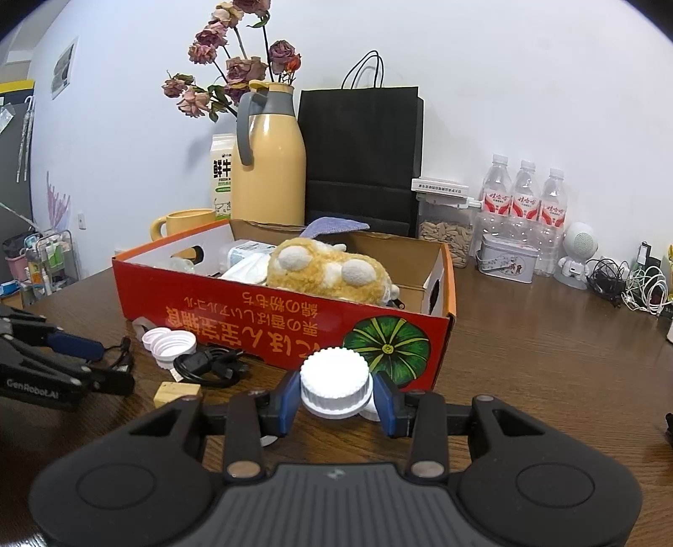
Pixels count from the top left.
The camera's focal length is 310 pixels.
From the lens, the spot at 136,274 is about 10.0 in away.
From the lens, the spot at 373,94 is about 19.3 in away.
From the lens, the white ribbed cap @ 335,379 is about 5.3 in away.
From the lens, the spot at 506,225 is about 21.3 in away.
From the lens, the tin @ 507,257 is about 19.2 in away.
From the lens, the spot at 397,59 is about 20.7 in away.
